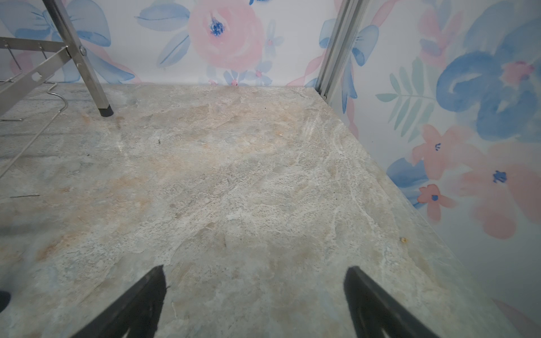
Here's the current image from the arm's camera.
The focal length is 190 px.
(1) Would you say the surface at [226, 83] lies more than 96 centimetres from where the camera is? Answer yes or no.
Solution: no
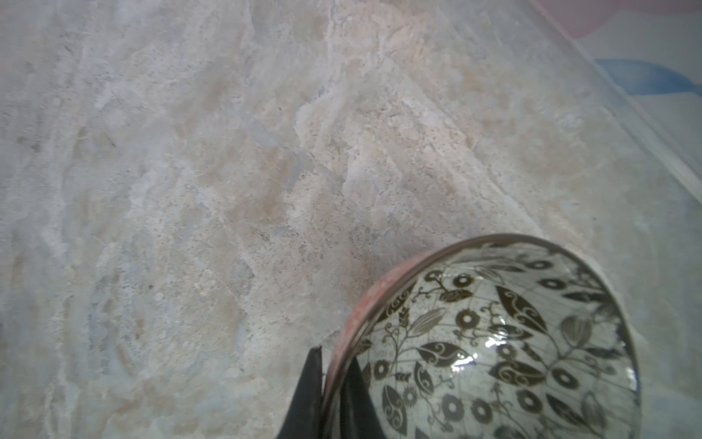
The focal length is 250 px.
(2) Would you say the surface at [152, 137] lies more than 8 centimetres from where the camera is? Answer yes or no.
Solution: yes
